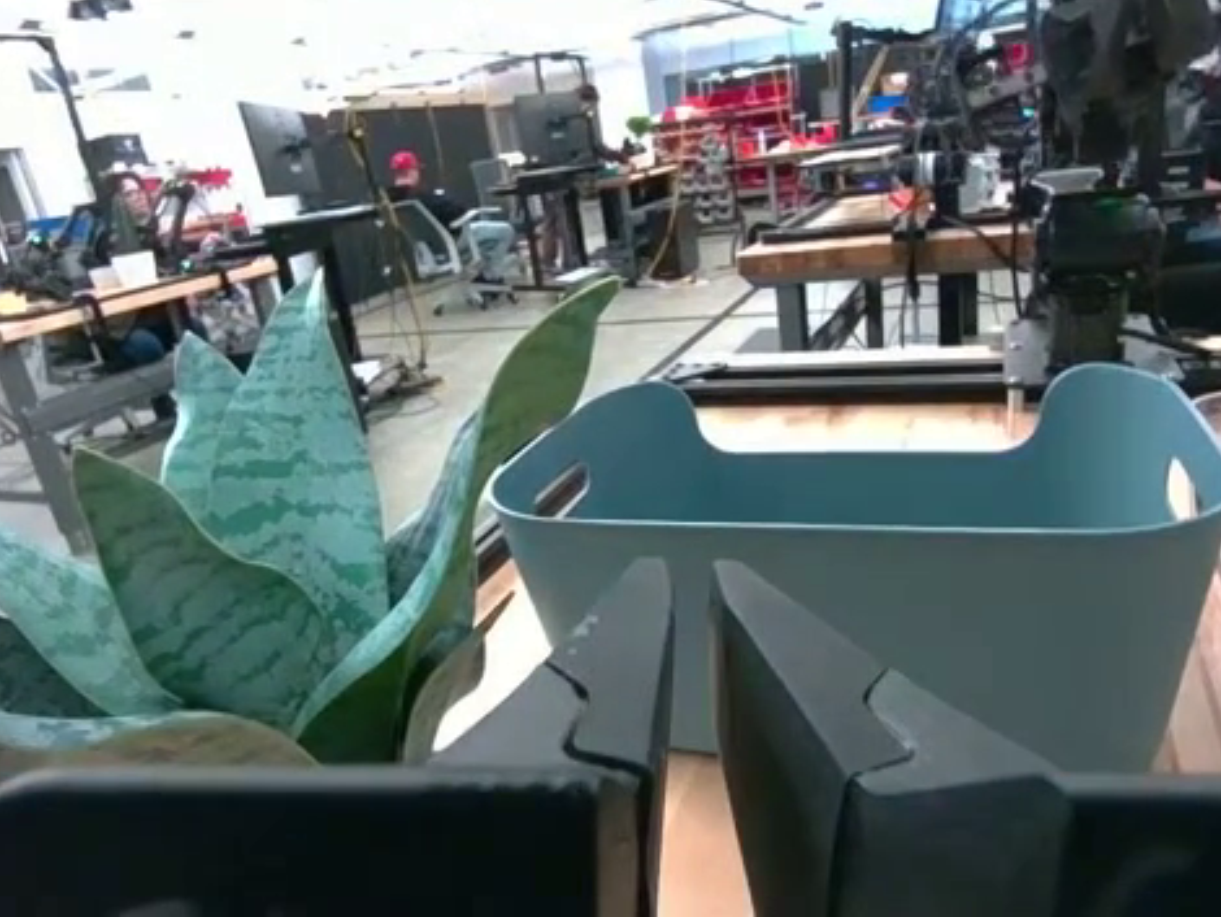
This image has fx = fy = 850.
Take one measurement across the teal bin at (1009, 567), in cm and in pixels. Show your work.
Physical size ~ 23.9 cm
Opposite edges: (518, 567), (1211, 567)
Size in pixels = 1211 - 518 = 693 px
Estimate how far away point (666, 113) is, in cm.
550.1
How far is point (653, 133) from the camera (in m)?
5.546
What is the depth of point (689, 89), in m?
5.420
